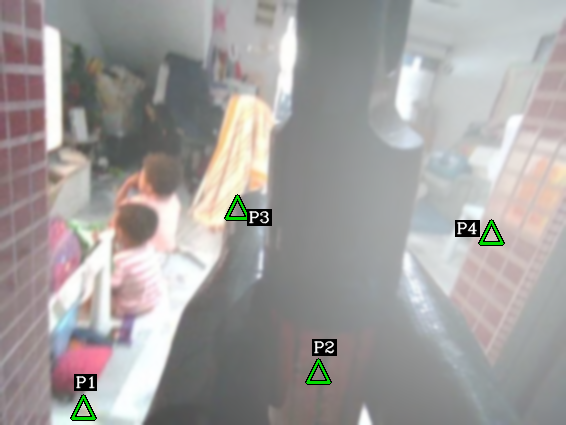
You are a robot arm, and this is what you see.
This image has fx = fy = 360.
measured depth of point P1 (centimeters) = 98
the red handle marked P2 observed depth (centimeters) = 6
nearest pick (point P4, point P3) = point P3
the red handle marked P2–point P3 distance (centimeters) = 4
